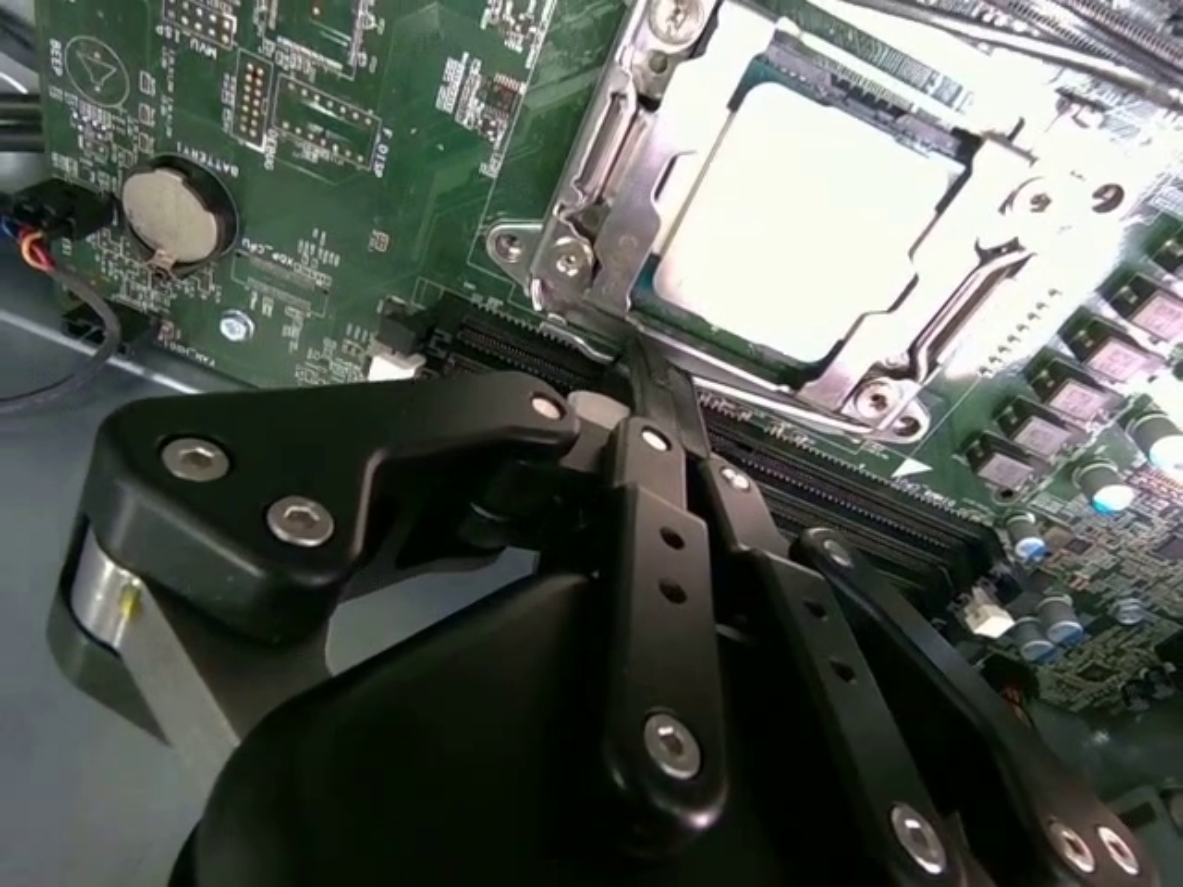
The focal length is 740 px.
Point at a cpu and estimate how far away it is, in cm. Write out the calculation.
Position in the image: (814, 211)
Endpoints: (748, 338), (848, 115)
Apparent span = √((848 − 748)² + (338 − 115)²) = 244 px
True span ≈ 4.3 cm
Distance = focal length × true span ÷ apparent span = 740 × 4.3 ÷ 244 = 13.0 cm
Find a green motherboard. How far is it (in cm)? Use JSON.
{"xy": [353, 130], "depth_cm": 14.0}
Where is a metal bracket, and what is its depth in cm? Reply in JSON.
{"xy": [592, 206], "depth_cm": 13.8}
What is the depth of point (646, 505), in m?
0.10
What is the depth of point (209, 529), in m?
0.07
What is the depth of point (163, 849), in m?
0.11
